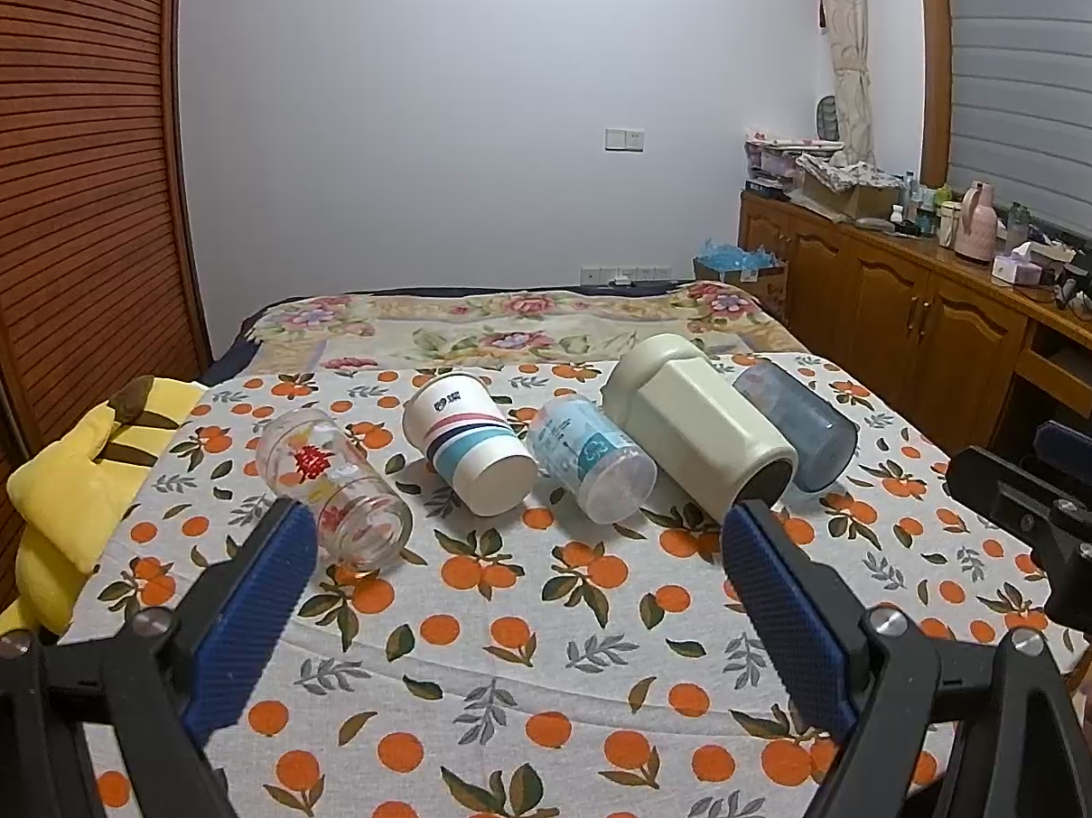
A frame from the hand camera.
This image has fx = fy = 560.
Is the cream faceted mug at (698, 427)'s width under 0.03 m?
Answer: No.
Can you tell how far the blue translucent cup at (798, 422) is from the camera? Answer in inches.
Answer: Its depth is about 14 in.
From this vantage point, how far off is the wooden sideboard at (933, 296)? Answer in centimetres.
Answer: Roughly 131 cm from the viewpoint.
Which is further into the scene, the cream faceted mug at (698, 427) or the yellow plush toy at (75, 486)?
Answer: It's the yellow plush toy.
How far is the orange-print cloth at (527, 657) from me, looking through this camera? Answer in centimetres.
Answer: Around 25 cm.
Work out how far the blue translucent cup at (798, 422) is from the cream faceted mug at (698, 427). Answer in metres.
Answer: Around 0.09 m, point to point.
